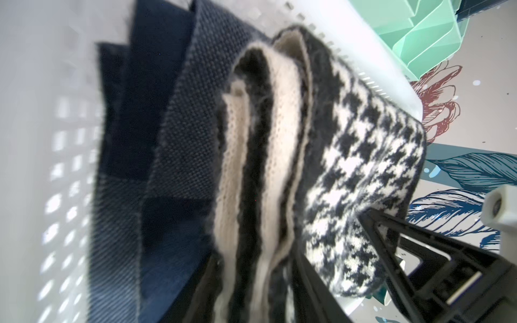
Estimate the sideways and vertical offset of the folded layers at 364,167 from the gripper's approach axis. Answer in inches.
Right: 2.6in, up: 1.3in.
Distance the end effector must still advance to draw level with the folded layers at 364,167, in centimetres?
About 3.5cm.
